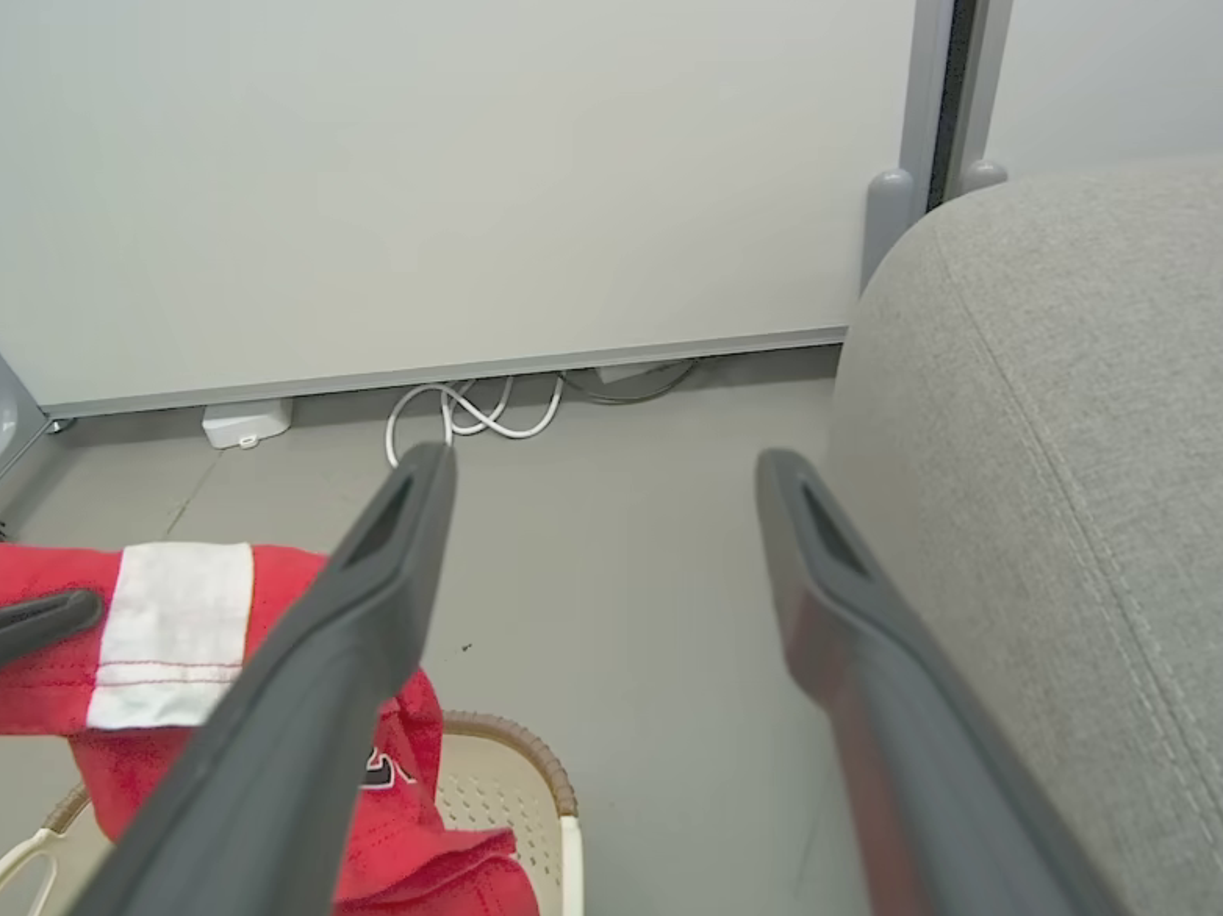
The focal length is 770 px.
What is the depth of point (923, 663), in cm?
7.2
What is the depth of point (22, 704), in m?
0.181
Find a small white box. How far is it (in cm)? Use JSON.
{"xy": [238, 424], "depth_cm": 87.6}
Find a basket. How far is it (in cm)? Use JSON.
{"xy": [502, 783], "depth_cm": 40.7}
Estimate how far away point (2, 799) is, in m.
0.574
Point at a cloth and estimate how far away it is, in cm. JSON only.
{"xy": [121, 687], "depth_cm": 18.8}
